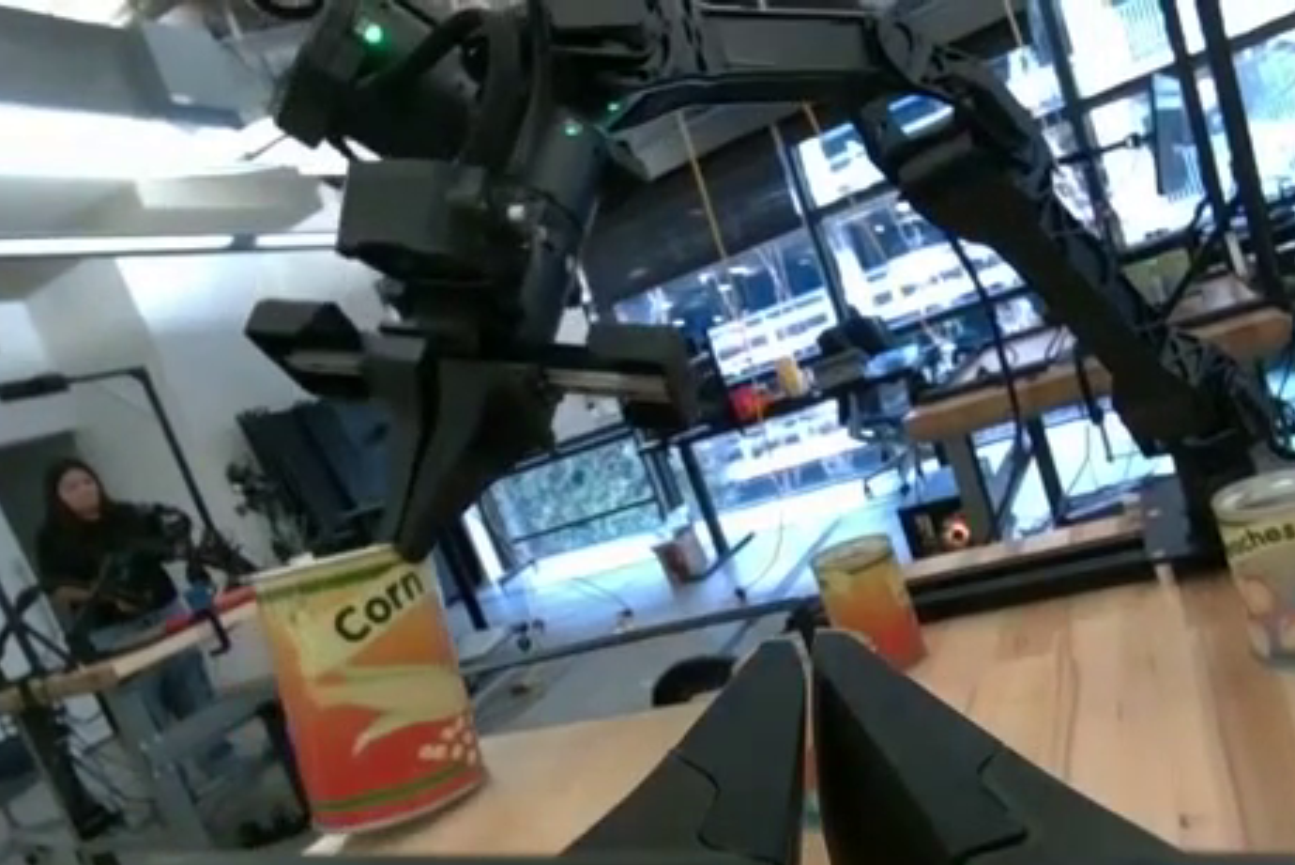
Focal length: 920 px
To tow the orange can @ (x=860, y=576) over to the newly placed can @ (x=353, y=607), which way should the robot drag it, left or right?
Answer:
left
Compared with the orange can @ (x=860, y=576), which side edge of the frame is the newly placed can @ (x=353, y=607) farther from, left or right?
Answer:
right
